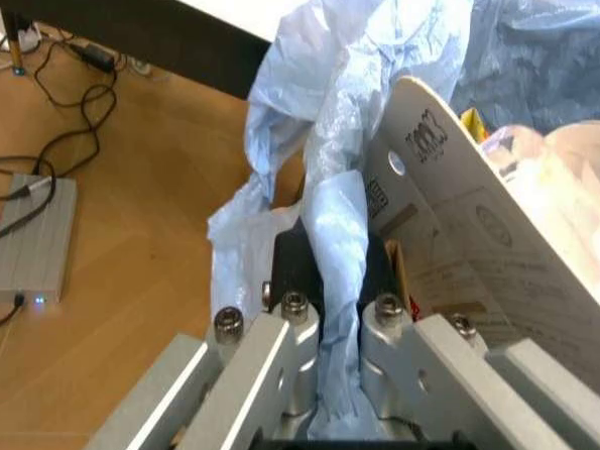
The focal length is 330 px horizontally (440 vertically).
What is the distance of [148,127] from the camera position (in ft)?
3.579

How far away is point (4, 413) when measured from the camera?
62.9 cm

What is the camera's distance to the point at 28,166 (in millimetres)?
862

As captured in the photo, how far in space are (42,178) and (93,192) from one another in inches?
4.64

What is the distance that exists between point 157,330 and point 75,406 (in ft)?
0.654

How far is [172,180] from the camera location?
1.035 meters

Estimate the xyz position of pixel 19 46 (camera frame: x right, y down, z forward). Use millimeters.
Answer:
(-821, -390, 937)

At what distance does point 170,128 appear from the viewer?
112.9 cm

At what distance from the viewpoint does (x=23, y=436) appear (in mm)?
625

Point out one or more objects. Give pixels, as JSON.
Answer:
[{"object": "bag", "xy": [339, 273]}]

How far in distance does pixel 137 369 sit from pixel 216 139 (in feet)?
2.157

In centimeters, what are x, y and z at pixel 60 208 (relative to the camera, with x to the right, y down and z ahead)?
(-60.8, -3.2, 81.3)

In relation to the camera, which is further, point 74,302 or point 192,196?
point 192,196

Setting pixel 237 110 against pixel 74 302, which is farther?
pixel 237 110

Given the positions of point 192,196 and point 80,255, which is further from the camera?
point 192,196

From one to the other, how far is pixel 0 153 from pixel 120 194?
29.8cm

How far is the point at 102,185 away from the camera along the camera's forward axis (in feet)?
3.048

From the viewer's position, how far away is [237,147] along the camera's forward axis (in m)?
1.211
